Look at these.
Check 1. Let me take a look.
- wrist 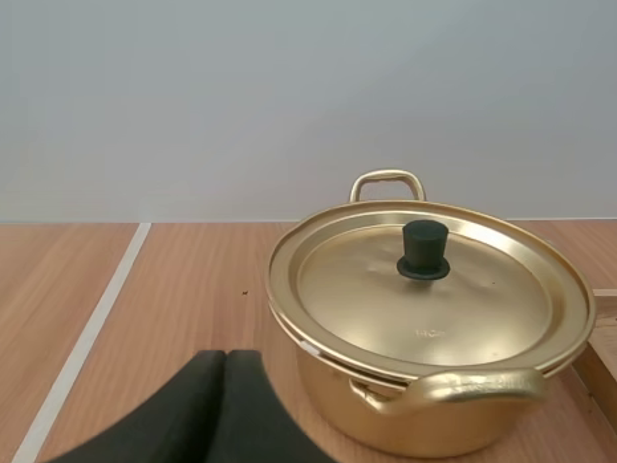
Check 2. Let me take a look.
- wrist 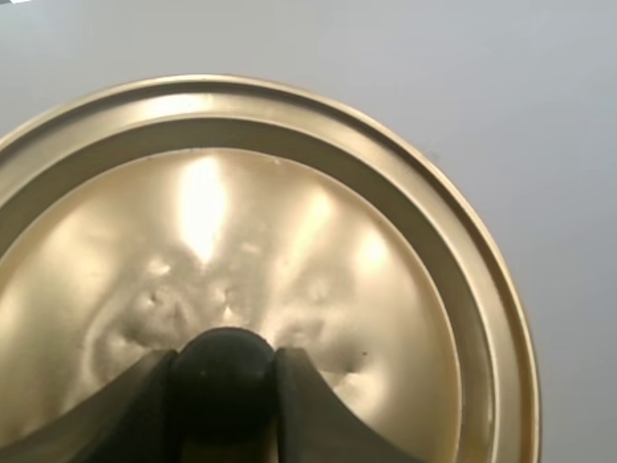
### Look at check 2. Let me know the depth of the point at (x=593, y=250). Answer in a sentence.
The photo places the point at (x=593, y=250) at a depth of 0.363 m.

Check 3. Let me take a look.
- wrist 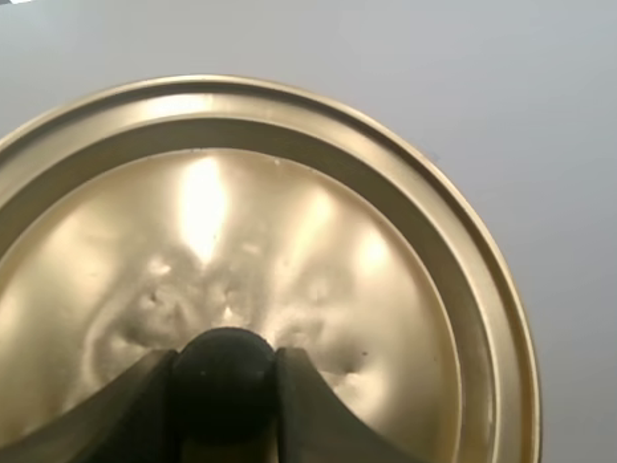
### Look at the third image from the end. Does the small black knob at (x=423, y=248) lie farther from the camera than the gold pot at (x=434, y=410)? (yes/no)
Yes.

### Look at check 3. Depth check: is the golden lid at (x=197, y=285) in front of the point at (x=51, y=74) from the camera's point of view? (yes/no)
Yes.

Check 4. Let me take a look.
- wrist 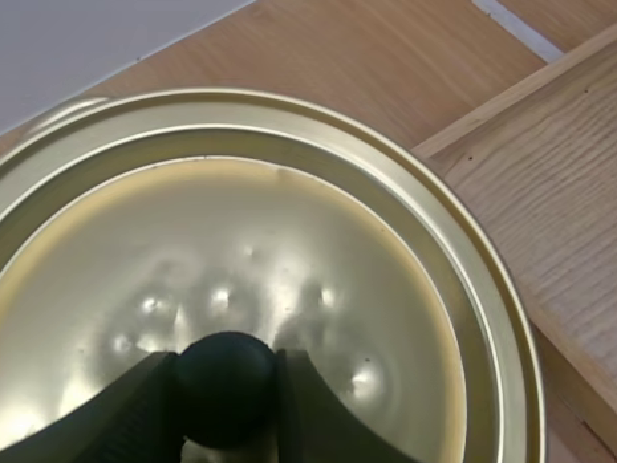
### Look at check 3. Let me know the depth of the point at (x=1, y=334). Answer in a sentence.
Seen from the camera, the point at (x=1, y=334) lies at a depth of 0.141 m.

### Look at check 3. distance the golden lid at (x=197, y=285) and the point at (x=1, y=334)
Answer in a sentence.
The straight-line distance between the golden lid at (x=197, y=285) and the point at (x=1, y=334) is 0.057 m.

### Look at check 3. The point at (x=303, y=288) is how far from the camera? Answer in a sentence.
From the lens, the point at (x=303, y=288) is about 0.153 m away.

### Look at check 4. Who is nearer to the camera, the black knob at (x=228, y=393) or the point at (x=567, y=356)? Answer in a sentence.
When the black knob at (x=228, y=393) and the point at (x=567, y=356) are compared by distance to the camera, the closer is the black knob at (x=228, y=393).

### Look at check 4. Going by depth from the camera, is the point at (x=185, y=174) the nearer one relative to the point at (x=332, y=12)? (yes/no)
Yes.

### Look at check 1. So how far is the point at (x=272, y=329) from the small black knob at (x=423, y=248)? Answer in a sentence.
The real-world distance between the point at (x=272, y=329) and the small black knob at (x=423, y=248) is approximately 0.134 m.

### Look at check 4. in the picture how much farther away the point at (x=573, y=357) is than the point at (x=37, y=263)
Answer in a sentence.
Compared with the point at (x=37, y=263), the point at (x=573, y=357) is farther from the lens by 0.055 m.

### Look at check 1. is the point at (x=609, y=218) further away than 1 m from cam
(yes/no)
No.

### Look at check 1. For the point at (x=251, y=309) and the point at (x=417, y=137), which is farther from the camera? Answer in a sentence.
Checking the point at (x=251, y=309) against the point at (x=417, y=137), the farther from the camera turns out to be the point at (x=417, y=137).

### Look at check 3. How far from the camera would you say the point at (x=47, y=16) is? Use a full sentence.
The distance between the camera and the point at (x=47, y=16) comes out to 0.391 m.

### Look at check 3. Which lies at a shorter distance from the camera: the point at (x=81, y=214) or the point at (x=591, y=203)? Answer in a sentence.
Comparing the point at (x=81, y=214) with the point at (x=591, y=203), the nearer to the camera is the point at (x=81, y=214).

